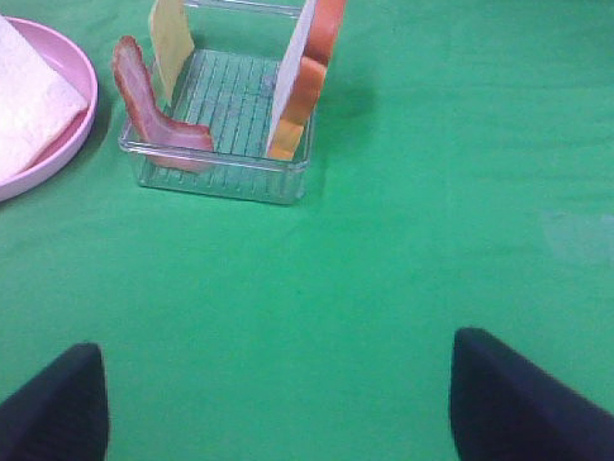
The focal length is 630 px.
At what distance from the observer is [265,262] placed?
430mm

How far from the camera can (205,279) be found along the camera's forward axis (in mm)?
417

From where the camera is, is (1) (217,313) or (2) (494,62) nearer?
(1) (217,313)

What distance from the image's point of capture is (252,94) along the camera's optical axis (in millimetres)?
538

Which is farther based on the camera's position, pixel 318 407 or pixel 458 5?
pixel 458 5

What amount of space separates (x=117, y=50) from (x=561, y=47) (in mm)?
427

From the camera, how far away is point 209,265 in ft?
1.394

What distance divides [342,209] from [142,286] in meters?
0.155

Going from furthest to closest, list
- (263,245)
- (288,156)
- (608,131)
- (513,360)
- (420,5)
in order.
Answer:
(420,5) > (608,131) > (288,156) > (263,245) > (513,360)

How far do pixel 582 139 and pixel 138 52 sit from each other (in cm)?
36.5

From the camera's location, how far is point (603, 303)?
0.438 metres

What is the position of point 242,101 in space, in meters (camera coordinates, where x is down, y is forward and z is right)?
(-0.109, 0.531, -0.055)

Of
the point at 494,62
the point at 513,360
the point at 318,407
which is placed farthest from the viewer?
the point at 494,62

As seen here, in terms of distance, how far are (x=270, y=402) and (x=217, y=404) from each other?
0.031 meters

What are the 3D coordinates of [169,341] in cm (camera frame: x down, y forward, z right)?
(6.8, 38.7, -8.5)

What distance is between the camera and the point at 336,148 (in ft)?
1.665

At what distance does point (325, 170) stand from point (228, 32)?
0.192 meters

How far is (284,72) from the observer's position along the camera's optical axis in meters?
0.485

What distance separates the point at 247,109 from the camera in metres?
0.526

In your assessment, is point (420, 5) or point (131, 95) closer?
point (131, 95)

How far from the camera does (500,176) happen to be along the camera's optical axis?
0.506m

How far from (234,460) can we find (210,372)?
2.09 inches

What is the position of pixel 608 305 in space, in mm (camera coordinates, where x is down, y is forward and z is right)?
(50, 437, 199)
